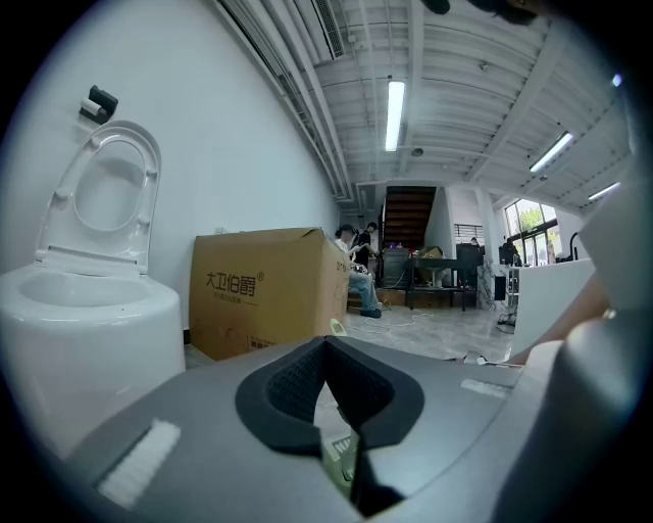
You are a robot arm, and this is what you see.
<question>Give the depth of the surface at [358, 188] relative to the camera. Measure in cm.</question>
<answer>337 cm</answer>
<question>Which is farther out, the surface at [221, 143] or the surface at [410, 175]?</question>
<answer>the surface at [410, 175]</answer>
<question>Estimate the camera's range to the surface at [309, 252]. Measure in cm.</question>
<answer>52 cm</answer>
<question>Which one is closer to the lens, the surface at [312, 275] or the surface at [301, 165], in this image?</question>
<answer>the surface at [312, 275]</answer>
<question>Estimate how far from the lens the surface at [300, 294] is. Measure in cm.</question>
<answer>51 cm</answer>
